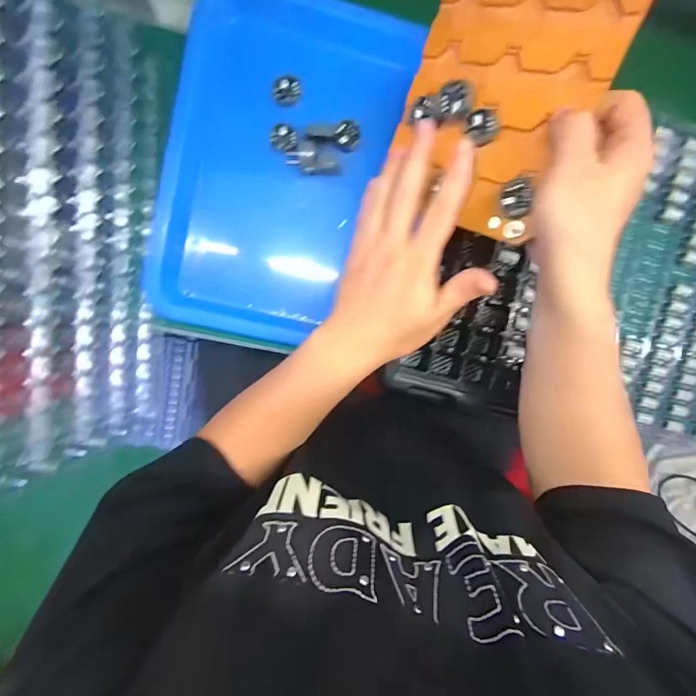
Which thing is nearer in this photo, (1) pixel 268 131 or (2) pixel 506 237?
(2) pixel 506 237

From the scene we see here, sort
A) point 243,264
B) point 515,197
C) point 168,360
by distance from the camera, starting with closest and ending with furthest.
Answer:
point 515,197, point 243,264, point 168,360

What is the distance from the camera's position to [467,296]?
0.288m

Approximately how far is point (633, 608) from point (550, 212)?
0.276 meters

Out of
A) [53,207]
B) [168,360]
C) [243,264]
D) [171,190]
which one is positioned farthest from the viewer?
[168,360]

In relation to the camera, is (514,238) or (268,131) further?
(268,131)

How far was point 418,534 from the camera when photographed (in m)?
0.307

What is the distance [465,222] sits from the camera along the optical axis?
320 mm

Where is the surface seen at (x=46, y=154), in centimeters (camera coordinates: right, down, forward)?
(-19.5, -12.5, 24.9)

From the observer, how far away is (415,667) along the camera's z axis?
0.215 meters

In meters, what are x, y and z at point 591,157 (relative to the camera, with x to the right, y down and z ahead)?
(0.163, -0.128, 0.259)

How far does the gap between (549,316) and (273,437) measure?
0.256m

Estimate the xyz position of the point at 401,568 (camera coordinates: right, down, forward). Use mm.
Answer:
(38, 155, 270)

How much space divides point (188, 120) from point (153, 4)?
0.389 feet

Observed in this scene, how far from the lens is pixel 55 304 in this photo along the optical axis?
27.5 cm

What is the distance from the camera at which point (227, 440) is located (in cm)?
34.3

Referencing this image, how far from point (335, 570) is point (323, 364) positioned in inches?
6.00

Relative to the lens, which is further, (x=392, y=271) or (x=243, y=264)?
(x=243, y=264)

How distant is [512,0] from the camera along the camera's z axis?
291mm

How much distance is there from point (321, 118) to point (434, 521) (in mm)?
403

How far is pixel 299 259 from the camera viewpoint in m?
0.439

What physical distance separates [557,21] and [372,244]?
0.205m

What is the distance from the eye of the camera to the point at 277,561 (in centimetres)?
23.9
